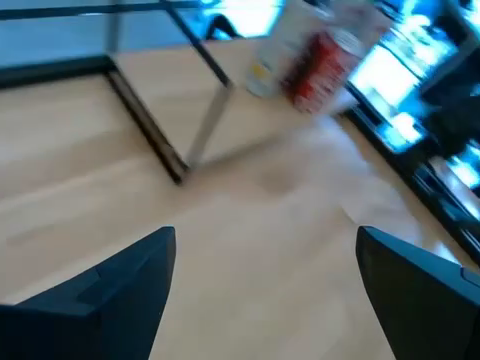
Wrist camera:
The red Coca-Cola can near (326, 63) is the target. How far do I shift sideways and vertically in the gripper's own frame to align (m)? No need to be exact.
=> right 0.12, up 0.06
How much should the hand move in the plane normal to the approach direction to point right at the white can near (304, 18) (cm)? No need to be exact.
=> right 8, up 11
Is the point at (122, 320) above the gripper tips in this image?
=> no
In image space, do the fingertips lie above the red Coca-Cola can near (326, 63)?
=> no
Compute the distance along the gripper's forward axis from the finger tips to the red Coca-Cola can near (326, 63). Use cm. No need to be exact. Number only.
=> 40
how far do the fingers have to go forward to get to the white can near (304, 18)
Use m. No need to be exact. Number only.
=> 0.37
